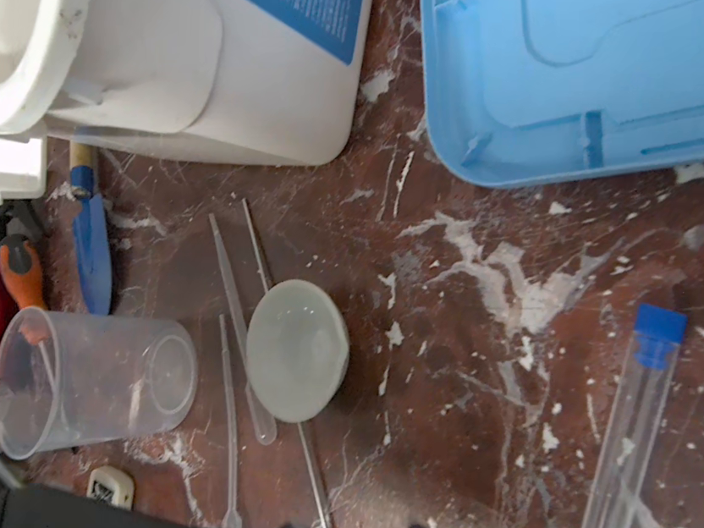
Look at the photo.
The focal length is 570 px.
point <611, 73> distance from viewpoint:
8.9 in
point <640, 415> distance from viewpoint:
8.5 in
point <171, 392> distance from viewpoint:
14.1 in
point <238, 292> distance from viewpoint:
14.1 in
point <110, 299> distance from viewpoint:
17.5 in
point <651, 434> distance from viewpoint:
8.4 in
